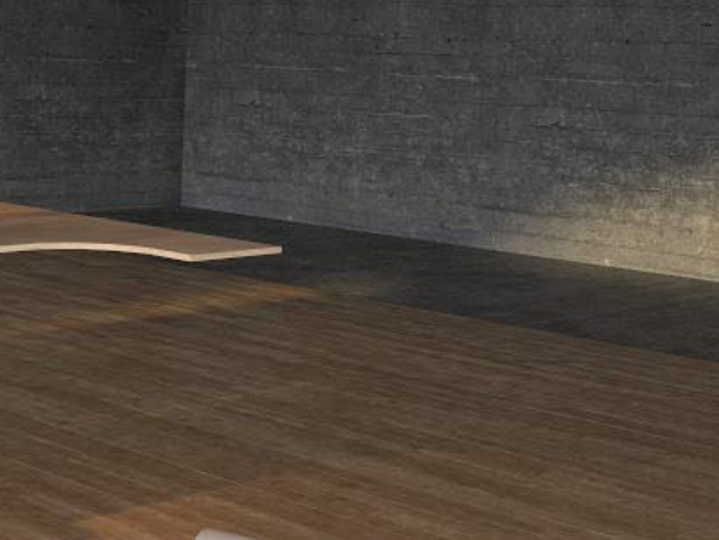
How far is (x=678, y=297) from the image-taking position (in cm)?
962

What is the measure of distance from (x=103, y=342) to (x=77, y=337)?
162 mm

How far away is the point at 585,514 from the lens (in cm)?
462

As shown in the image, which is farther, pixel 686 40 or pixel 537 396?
pixel 686 40

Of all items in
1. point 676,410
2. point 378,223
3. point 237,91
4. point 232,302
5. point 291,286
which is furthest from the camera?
point 237,91

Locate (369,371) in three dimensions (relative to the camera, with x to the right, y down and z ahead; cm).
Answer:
(4, 43, 649)

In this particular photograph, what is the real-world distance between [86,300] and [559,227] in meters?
4.33

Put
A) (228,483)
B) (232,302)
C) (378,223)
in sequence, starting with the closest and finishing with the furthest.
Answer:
1. (228,483)
2. (232,302)
3. (378,223)

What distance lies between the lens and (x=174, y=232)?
191 inches

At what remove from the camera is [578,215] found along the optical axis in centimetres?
1103

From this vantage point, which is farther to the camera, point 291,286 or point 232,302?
point 291,286

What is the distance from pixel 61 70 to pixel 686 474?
8.40m

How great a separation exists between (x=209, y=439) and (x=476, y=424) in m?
1.04

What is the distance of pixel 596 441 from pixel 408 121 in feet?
21.9

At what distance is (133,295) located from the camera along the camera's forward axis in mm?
8137

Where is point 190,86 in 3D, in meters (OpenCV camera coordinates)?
(-1.49, -1.62, 13.47)

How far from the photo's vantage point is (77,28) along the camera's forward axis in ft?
41.0

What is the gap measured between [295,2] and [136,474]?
836 cm

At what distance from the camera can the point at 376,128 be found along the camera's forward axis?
39.8ft

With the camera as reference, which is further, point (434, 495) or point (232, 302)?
point (232, 302)

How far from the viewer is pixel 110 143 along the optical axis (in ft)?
42.4

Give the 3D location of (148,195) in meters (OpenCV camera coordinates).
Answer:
(-1.84, -0.65, 13.34)

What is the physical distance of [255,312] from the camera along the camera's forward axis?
779cm
